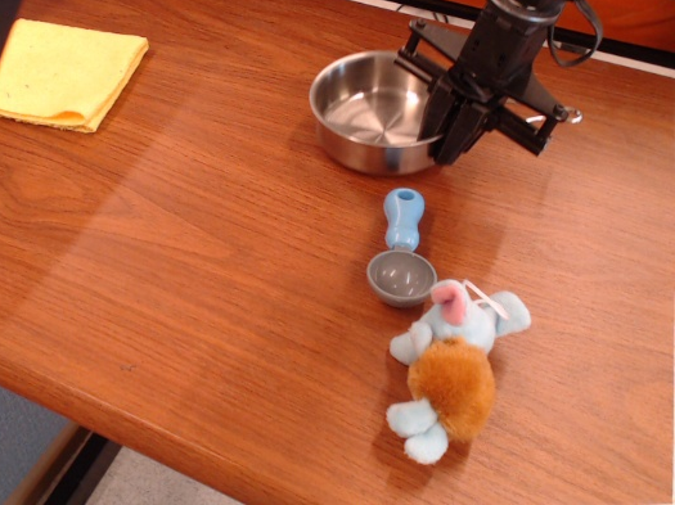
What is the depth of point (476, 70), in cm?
43.1
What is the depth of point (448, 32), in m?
0.451
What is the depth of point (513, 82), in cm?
43.2
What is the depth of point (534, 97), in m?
0.427
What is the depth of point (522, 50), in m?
0.413
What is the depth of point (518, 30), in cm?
40.4
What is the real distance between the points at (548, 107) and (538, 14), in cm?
5.5
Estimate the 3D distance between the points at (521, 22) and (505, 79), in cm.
4.1
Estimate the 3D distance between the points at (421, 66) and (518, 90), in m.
0.060
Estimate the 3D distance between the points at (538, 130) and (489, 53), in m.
0.052
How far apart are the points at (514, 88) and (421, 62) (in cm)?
5.8
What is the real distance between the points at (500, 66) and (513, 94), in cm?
1.7
